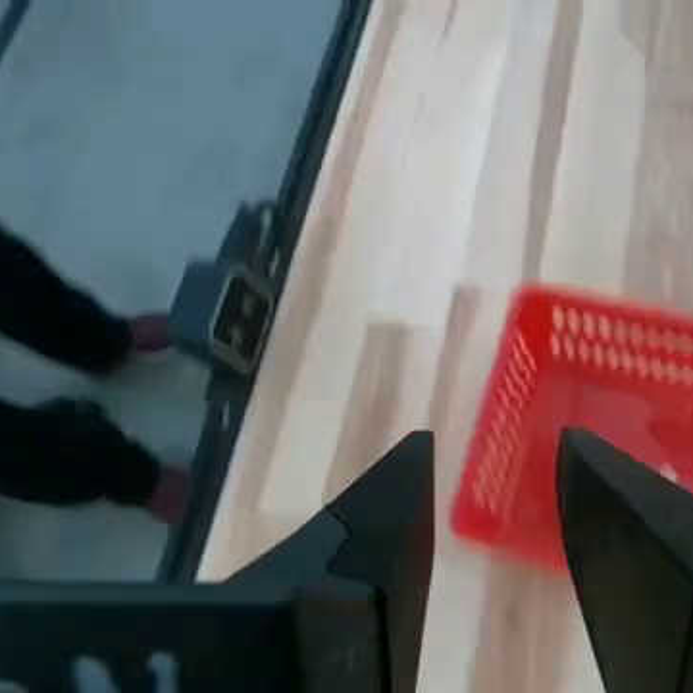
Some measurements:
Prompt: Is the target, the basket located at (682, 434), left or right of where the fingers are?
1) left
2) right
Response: 2

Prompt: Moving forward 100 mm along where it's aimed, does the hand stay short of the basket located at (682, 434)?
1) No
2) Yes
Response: 2

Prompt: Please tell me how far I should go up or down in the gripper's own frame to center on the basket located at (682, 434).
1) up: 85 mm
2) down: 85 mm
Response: 2

